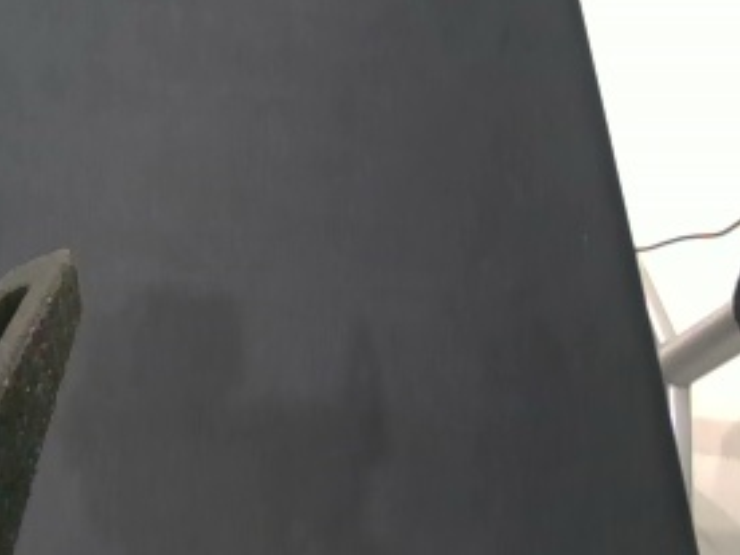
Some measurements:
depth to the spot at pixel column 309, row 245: 0.406 meters
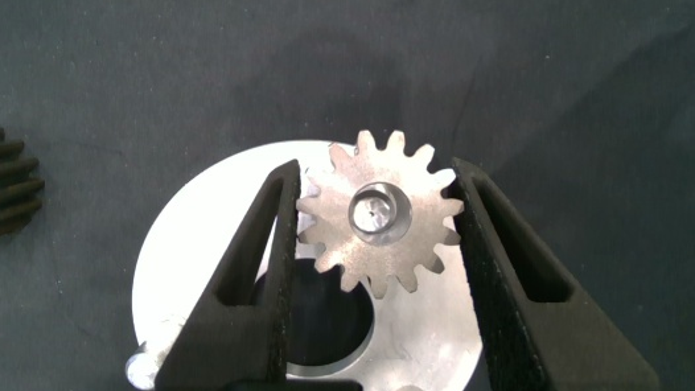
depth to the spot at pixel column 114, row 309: 0.173 meters
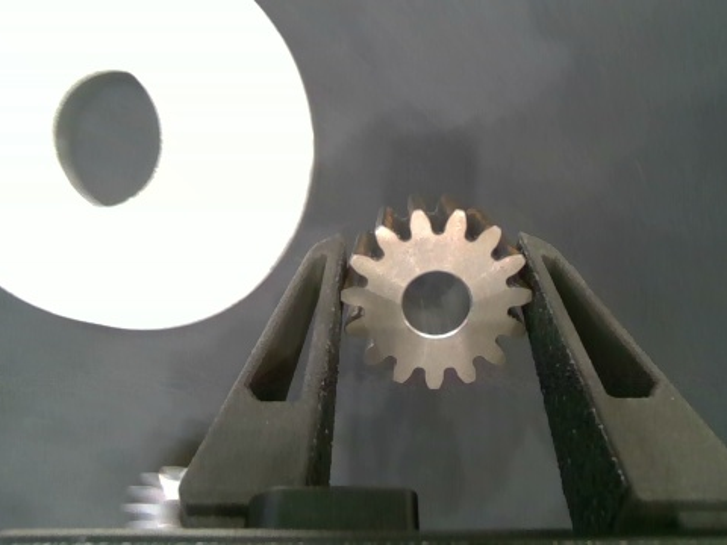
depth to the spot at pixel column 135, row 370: 0.201 meters
